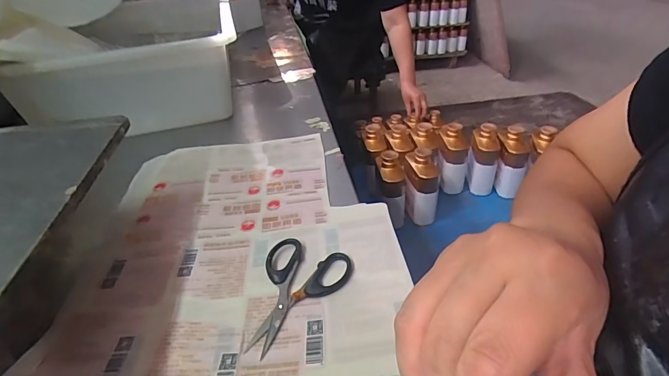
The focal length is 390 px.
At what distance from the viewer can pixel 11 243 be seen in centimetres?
25.9

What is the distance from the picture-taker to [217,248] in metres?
0.417

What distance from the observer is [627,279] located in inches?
7.21

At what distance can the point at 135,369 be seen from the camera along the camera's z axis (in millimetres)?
310

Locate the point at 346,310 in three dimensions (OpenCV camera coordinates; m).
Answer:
(0.011, 0.105, 0.336)

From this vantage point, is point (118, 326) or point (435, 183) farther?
point (435, 183)

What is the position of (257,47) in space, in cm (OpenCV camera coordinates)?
(-21.4, -39.0, 108.4)

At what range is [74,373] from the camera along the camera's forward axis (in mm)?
308

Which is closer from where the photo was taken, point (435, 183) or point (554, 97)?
point (435, 183)

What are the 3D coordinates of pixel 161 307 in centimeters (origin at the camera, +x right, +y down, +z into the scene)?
(-15.6, 10.8, 35.6)

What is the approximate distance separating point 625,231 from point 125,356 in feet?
1.191

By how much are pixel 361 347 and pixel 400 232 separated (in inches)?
24.37

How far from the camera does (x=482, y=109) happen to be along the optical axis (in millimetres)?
1862

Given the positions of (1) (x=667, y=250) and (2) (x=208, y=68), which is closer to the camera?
(1) (x=667, y=250)

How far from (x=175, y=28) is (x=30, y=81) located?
22.04 inches

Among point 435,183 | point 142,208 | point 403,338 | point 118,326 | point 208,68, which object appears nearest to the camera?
point 403,338

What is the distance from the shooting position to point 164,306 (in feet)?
1.171

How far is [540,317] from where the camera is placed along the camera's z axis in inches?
4.99

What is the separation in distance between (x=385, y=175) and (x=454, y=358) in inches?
29.25

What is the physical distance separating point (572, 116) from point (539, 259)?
1.935m

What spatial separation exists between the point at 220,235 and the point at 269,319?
134 mm

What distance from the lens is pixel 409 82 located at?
1.455m

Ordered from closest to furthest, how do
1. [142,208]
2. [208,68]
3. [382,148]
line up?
[142,208] → [208,68] → [382,148]
